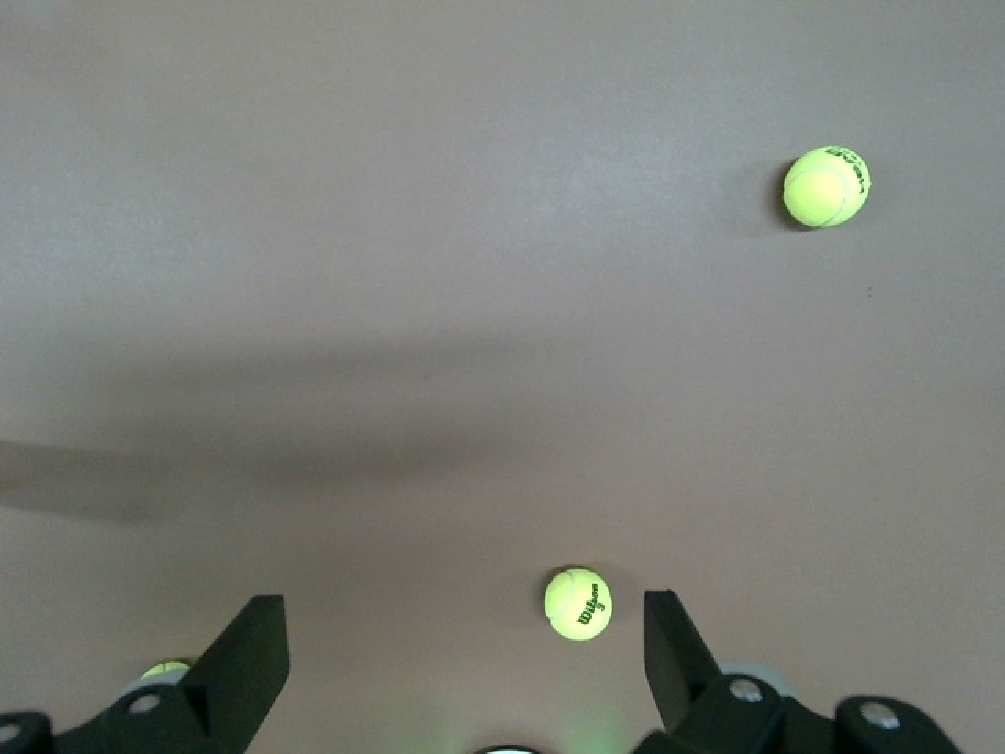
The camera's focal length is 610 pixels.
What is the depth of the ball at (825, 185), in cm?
51.5
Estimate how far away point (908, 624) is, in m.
0.65
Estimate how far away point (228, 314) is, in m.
0.60
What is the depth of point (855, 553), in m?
0.63
